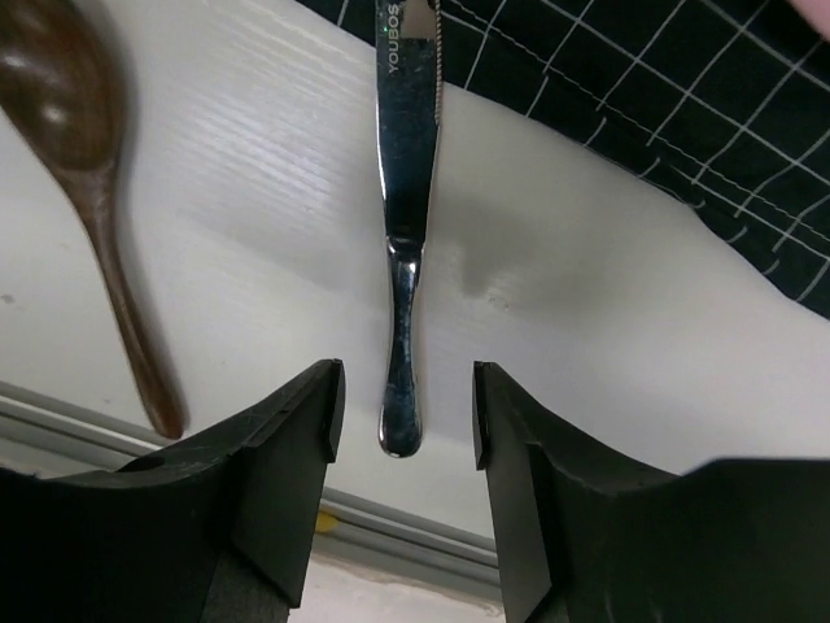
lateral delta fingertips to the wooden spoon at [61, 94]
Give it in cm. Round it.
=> Left 8 centimeters.
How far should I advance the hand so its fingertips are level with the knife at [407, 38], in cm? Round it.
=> 5 centimeters.
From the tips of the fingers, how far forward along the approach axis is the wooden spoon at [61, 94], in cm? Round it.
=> 4 centimeters.
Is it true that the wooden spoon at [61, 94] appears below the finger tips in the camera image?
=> Nope.
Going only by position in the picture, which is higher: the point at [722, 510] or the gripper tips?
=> The gripper tips.
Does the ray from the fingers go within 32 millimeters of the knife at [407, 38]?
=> Nope.
